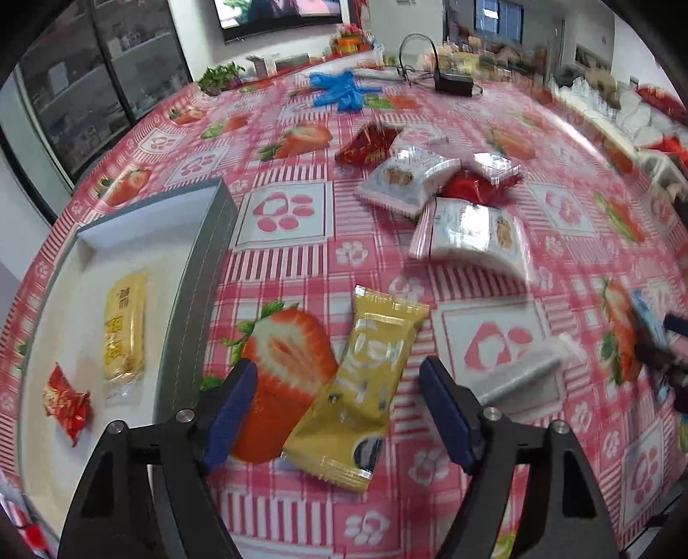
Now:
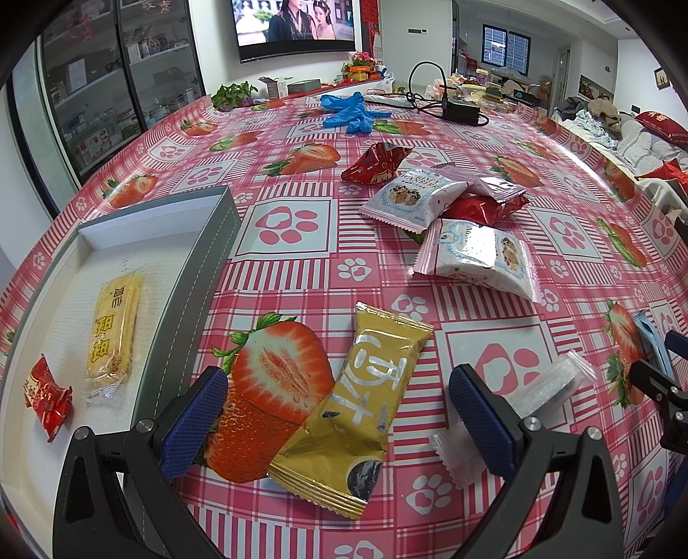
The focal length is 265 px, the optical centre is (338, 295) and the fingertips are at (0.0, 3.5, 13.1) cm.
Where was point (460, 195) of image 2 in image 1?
[453, 174]
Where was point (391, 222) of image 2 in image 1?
[386, 204]
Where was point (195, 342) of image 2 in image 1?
[204, 334]
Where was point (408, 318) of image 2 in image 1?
[405, 299]
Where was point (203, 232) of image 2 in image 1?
[205, 227]
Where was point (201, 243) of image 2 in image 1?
[203, 238]
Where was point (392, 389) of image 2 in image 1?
[391, 370]
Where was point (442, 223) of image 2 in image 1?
[436, 203]
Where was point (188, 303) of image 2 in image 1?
[194, 298]
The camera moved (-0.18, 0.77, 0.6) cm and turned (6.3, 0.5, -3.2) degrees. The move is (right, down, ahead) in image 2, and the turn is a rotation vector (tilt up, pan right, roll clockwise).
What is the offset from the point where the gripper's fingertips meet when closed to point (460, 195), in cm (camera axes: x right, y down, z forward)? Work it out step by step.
Match in image 1: (453, 174)
Lens distortion: too large to triangulate
Depth ≈ 17.4 cm
Right of the camera ≈ 9.2 cm
Down from the camera ≈ -7.5 cm
Offset = (right, down, depth) - fingertips = (9.2, -7.5, 17.4) - (0.0, 3.5, 13.1) = (9.2, -11.0, 4.3) cm
Between the fingers? no
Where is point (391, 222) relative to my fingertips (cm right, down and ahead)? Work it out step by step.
Match in image 1: (386, 204)
Lens distortion: too large to triangulate
Depth ≈ 17.1 cm
Right of the camera ≈ 3.6 cm
Down from the camera ≈ -4.8 cm
Offset = (right, down, depth) - fingertips = (3.6, -4.8, 17.1) - (0.0, 3.5, 13.1) = (3.6, -8.3, 4.0) cm
Between the fingers? no
